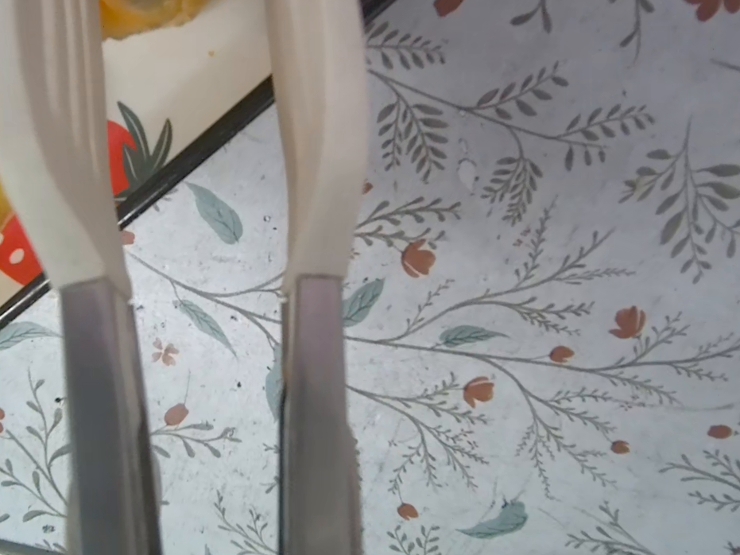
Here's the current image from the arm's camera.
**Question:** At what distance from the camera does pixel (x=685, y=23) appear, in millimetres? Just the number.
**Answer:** 198

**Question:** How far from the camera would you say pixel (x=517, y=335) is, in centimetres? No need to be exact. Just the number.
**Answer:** 22

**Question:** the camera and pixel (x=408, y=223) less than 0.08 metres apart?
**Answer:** No.

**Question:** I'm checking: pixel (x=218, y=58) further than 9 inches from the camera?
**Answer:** No.

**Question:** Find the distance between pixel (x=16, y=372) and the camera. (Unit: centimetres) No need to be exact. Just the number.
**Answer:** 18

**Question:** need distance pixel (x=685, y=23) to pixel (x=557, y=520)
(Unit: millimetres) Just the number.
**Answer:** 177

